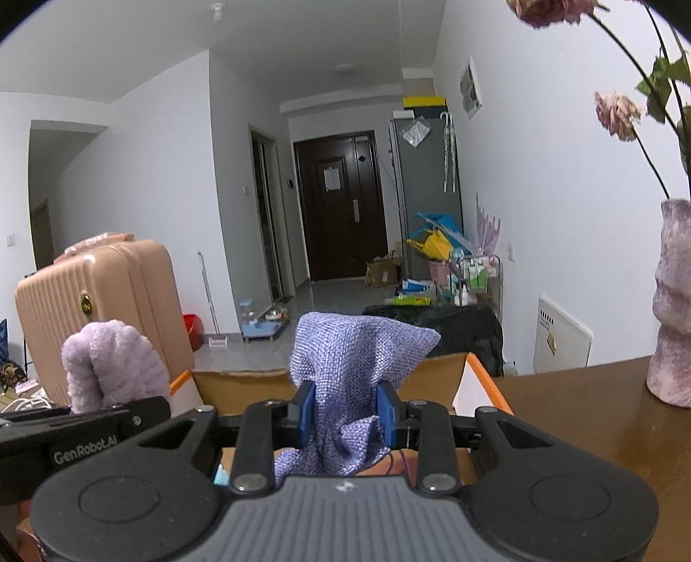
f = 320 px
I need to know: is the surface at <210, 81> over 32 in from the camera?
yes
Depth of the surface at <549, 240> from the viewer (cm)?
roughly 101.4 cm
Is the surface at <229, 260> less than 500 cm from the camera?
yes
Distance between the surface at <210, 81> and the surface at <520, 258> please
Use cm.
roughly 269.5 cm
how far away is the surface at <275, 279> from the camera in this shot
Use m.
roughly 3.545 m
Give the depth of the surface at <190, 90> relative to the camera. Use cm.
roughly 203.7 cm
